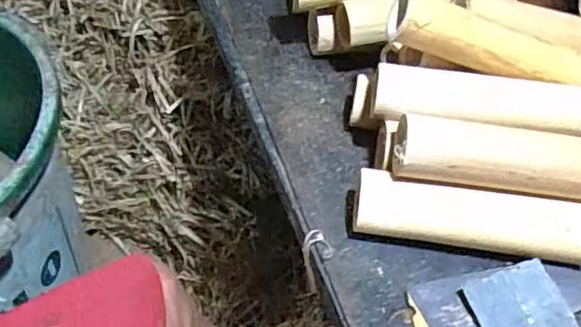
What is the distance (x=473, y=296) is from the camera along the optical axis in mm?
433

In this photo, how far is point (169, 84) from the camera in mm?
974

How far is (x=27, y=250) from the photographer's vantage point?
0.66 m

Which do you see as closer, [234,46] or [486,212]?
[486,212]

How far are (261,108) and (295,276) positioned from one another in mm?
459

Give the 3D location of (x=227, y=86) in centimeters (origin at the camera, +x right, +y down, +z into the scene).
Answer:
(-10.2, -12.6, 96.0)

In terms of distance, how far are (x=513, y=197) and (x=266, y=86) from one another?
26.4 cm

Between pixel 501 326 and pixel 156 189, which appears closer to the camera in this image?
pixel 501 326

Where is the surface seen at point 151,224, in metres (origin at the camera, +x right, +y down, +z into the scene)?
(-0.251, 0.108, 1.097)

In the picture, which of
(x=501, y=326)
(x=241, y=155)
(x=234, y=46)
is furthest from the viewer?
(x=241, y=155)

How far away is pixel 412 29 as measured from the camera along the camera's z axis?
465mm

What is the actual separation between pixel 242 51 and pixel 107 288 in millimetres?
280

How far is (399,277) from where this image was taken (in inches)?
17.92

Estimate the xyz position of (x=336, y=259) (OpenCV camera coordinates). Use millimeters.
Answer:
(35, 72, 462)

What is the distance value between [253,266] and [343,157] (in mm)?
483

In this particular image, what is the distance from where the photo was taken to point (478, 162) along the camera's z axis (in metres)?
0.43

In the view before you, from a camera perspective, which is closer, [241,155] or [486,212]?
[486,212]

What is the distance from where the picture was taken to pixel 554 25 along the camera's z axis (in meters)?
0.56

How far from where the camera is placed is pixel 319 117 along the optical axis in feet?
1.88

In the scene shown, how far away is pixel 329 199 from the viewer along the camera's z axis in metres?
0.50

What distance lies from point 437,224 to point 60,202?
48.6 centimetres

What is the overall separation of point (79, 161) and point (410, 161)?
79.3 centimetres

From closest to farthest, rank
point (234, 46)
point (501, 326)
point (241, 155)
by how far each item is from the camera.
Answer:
1. point (501, 326)
2. point (234, 46)
3. point (241, 155)
